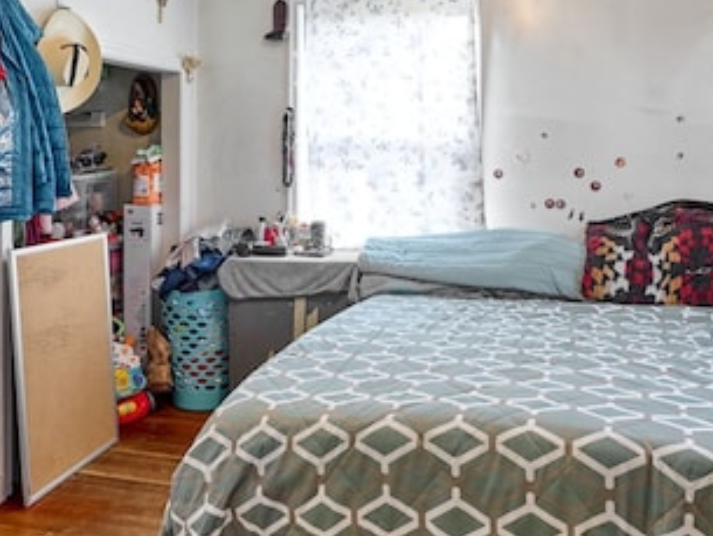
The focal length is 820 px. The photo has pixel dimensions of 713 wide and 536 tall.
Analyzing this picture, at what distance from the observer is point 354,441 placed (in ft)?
6.01

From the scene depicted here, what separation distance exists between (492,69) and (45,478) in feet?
9.10

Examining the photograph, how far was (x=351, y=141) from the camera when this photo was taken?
4.24m

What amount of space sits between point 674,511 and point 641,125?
270cm

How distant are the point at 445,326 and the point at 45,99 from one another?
1657mm

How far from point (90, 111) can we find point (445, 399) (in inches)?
131

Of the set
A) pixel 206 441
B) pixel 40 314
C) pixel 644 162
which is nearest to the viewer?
pixel 206 441

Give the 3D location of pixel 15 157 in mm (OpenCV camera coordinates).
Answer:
(-1192, -382, 2791)

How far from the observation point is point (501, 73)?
162 inches

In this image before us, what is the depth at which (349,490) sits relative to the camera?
182 cm

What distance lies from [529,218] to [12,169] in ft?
7.96

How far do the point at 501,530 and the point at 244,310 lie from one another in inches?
98.0

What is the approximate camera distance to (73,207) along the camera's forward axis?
3900 mm

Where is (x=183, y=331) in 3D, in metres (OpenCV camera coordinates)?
(-0.88, 0.32, 4.08)

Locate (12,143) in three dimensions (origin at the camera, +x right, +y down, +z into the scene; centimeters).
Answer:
(-120, -43, 278)

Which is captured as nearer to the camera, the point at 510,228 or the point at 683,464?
the point at 683,464

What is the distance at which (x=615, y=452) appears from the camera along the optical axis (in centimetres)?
169

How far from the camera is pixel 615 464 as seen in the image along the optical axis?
66.0 inches

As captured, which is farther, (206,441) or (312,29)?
(312,29)

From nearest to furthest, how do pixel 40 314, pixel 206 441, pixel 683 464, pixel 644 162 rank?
pixel 683 464 < pixel 206 441 < pixel 40 314 < pixel 644 162

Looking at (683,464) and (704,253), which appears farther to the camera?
(704,253)

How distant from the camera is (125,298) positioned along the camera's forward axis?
14.0 feet

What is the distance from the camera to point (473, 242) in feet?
12.6
